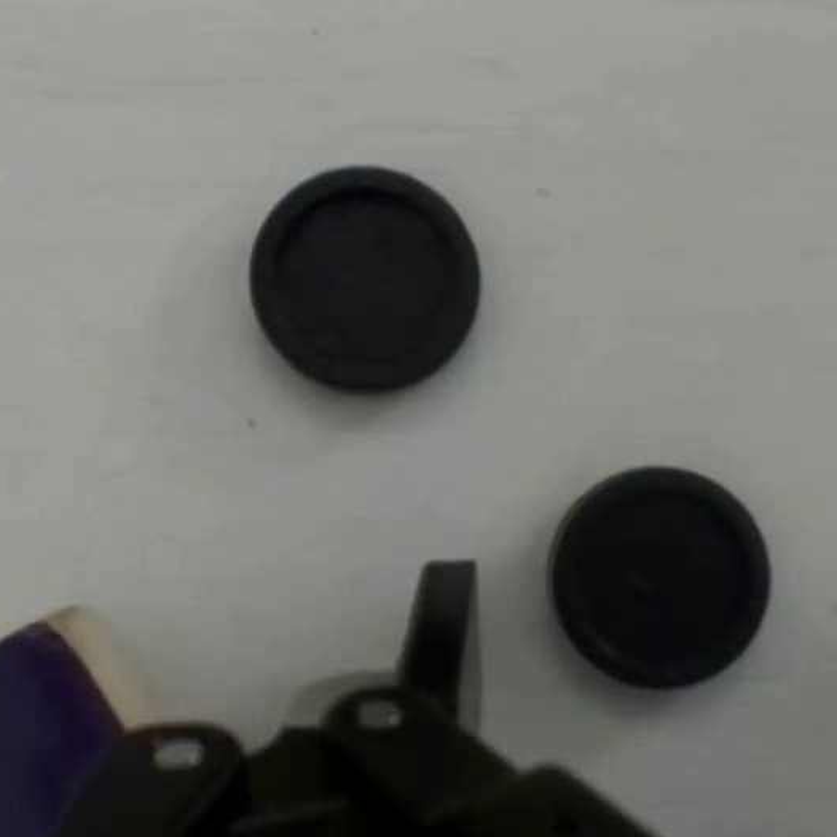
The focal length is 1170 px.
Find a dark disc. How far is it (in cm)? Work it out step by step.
Pixel: (657, 577)
Endpoints: (652, 689), (666, 467)
Size in pixels = √((666 − 652)² + (689 − 467)²) = 222 px
Real size ≈ 3.1 cm
Distance from the camera = focal length × real size ÷ size in pixels = 1170 × 3.1 ÷ 222 = 16.3 cm
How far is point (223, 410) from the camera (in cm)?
16.3
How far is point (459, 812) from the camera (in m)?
0.09
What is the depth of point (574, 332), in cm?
16.9
